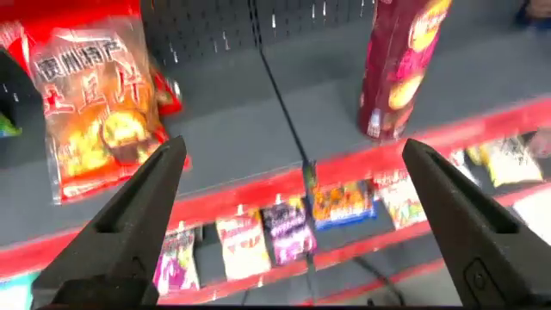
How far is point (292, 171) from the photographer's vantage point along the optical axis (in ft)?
1.23

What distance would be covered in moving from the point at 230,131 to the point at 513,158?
828 millimetres

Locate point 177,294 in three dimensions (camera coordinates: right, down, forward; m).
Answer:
(-0.235, 0.323, 0.675)

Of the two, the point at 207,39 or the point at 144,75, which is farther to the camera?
the point at 207,39

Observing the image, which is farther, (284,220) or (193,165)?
(284,220)

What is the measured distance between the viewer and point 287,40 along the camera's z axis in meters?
0.54

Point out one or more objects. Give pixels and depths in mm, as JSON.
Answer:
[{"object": "maroon can", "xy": [396, 70], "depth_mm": 298}]

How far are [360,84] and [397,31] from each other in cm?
18.2

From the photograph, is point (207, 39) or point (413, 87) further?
point (207, 39)

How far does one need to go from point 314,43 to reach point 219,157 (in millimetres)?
289

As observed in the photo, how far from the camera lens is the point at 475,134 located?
0.39m

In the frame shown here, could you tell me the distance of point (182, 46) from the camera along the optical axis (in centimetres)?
51.5

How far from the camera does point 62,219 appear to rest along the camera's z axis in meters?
0.37

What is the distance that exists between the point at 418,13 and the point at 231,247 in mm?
627

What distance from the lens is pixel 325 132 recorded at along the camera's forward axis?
0.40 metres

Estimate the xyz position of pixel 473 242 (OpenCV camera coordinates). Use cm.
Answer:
(5.6, 2.3, 8.0)

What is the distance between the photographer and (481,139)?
0.40 m

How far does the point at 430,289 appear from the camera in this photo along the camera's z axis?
1.10 metres
